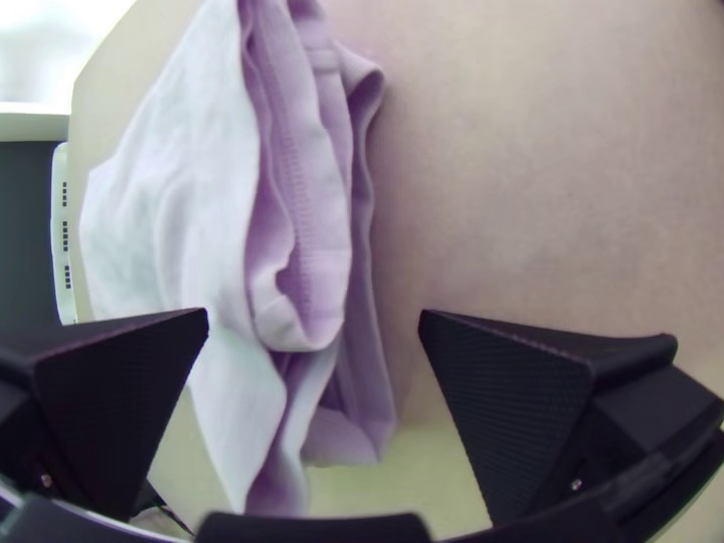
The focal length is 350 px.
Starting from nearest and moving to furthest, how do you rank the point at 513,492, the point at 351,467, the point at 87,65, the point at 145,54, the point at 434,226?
1. the point at 513,492
2. the point at 434,226
3. the point at 351,467
4. the point at 145,54
5. the point at 87,65

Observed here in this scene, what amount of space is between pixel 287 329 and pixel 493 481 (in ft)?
0.226

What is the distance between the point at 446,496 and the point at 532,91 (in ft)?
0.546

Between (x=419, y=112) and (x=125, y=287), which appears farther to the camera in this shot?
(x=125, y=287)

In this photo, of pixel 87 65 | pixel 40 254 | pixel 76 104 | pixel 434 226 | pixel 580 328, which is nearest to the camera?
pixel 580 328

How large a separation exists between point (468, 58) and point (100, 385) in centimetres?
13.6

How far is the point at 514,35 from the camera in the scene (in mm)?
87

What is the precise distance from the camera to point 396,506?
15.0cm

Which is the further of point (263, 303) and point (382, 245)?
point (382, 245)

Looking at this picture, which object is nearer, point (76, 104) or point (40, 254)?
point (76, 104)

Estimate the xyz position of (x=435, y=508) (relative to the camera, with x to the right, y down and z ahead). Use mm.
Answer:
(40, 117, 138)

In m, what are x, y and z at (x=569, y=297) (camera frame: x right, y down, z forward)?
(0.067, 0.010, 0.097)

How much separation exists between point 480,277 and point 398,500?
0.400 ft

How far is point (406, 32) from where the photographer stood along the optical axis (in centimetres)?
10.6

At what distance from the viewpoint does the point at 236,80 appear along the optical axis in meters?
0.080

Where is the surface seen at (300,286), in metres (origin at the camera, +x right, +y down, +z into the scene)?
(-0.017, 0.004, 0.093)

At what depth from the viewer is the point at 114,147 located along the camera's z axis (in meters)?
0.284

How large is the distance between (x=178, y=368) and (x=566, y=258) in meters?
0.117

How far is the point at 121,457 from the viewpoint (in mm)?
53

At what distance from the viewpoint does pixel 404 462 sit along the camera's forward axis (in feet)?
0.470

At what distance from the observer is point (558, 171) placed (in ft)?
0.302

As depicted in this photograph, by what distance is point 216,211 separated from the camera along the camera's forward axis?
0.092 meters

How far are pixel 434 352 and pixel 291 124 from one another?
81 mm
